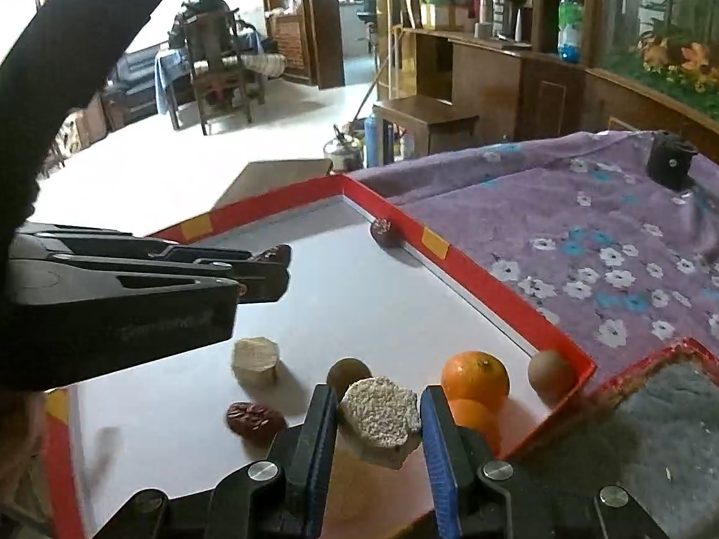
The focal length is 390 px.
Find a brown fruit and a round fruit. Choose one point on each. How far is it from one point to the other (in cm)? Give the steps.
Brown fruit: at (550, 373), depth ≈ 18.1 cm
Round fruit: at (470, 376), depth ≈ 17.0 cm
Offset in the image plane ≈ 4.7 cm
Depth offset = 18.1 − 17.0 = 1.1 cm
Straight-line distance = √(offset in the image plane² + depth offset²) = √(4.7² + 1.1²) = 4.8 cm
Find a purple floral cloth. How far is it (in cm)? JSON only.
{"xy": [629, 263], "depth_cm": 27.2}
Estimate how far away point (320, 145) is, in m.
2.274
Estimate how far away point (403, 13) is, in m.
1.607
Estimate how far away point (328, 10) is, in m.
2.887
